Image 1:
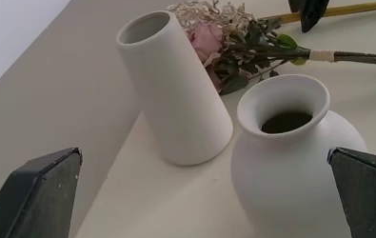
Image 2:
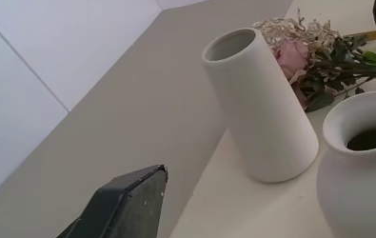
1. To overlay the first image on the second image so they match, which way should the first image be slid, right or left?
right
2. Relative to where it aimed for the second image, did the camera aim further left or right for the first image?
right
